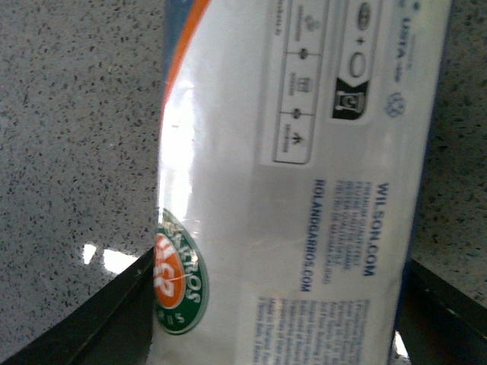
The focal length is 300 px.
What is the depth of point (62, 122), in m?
0.162
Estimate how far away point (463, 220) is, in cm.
11.1
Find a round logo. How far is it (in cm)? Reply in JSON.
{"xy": [181, 281], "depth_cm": 7.3}
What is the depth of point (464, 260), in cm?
11.3
